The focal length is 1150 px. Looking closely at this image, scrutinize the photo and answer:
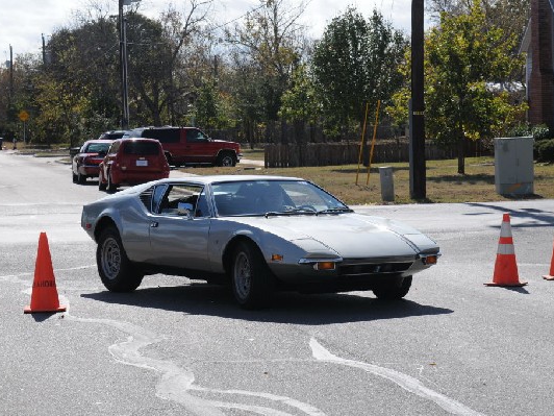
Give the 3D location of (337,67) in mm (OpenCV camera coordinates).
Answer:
(2714, -6264, 51144)

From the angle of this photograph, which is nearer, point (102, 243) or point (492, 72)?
point (102, 243)

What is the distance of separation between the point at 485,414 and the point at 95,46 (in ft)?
214

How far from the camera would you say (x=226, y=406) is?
7189 millimetres

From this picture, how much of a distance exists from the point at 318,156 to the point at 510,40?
15174 millimetres

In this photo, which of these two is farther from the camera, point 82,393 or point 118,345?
point 118,345

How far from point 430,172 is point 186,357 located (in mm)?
34615

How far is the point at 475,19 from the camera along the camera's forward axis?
1540 inches

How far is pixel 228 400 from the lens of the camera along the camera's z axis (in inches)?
289

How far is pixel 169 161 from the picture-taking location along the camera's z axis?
4965 centimetres

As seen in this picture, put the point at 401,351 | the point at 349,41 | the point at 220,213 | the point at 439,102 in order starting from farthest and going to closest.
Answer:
the point at 349,41 → the point at 439,102 → the point at 220,213 → the point at 401,351

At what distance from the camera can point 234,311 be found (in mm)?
11221

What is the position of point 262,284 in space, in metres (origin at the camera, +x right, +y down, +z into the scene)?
(-0.13, 0.72, 10.81)

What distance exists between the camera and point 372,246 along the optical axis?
10887mm

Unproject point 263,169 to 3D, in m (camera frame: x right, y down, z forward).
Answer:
(-0.57, -1.68, 50.00)

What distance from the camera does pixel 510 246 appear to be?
12.8m

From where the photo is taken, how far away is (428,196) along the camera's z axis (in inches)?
1193

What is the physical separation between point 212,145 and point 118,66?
21.5 meters

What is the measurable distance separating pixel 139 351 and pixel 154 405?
6.19ft

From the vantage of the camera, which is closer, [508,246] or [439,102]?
[508,246]

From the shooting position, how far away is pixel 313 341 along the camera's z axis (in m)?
9.44

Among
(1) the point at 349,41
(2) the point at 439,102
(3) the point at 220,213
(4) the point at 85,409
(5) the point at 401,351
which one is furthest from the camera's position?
(1) the point at 349,41

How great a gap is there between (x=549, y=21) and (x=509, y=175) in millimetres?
21573
